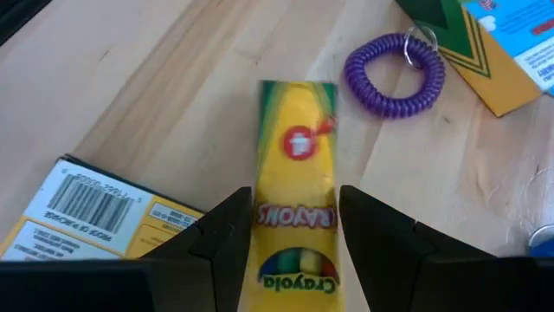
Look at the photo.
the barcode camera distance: 4.3in.
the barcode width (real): 0.5in.
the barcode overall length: 1.1in.
